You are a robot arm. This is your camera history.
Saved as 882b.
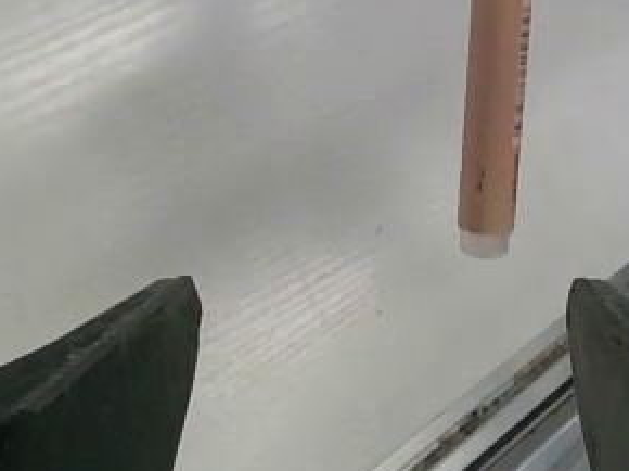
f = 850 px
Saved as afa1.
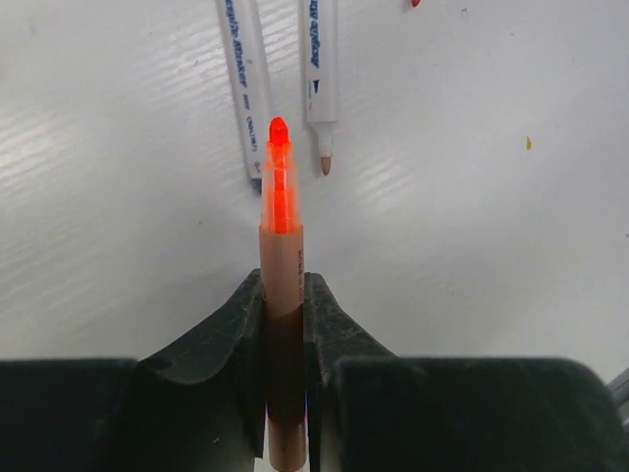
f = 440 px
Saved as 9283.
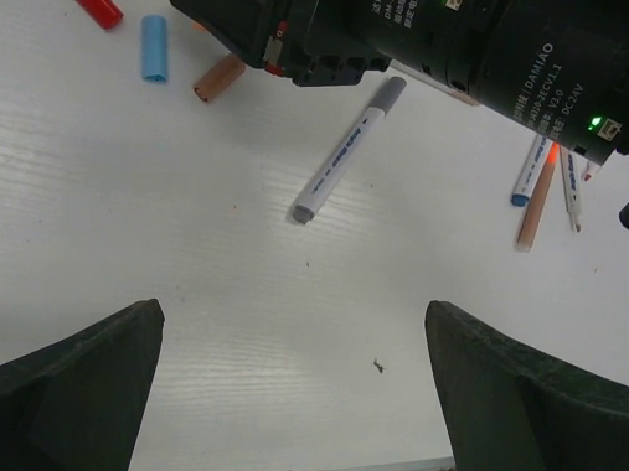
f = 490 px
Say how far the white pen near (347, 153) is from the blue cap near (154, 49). 12.6 centimetres
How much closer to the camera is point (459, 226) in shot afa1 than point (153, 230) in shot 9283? 4.3 centimetres
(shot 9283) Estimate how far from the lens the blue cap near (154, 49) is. 24.6 centimetres
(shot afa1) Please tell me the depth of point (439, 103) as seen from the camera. 19.3 centimetres
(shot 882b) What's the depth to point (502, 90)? 15.1 centimetres
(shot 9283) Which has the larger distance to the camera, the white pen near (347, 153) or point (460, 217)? point (460, 217)
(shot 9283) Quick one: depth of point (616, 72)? 13.3 centimetres
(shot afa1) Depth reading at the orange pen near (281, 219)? 10.0 centimetres
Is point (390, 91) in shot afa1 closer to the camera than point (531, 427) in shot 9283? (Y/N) N
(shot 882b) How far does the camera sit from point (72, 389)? 9.9 centimetres
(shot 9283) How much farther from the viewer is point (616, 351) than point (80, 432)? 40.0 centimetres
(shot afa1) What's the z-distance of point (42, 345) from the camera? 15.2 centimetres
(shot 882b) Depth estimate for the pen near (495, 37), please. 14.8 centimetres
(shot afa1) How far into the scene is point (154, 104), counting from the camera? 15.0 centimetres
